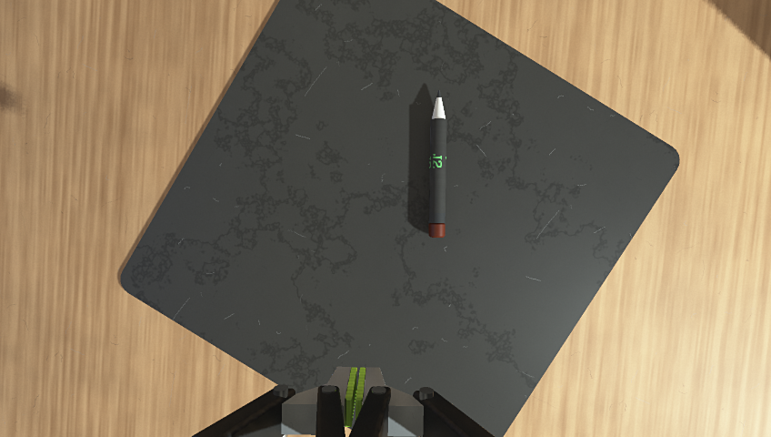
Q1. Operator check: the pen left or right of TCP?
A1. Right!

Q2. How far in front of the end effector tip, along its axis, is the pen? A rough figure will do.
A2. 11 cm along the approach axis.

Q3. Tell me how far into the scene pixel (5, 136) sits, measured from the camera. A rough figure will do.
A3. 27 cm from the camera.

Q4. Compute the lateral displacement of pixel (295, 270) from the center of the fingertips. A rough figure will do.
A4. 5 cm to the left, roughly.

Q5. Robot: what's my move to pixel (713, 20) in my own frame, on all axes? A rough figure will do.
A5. 23 cm to the right, 19 cm up and 12 cm forward in the gripper frame.

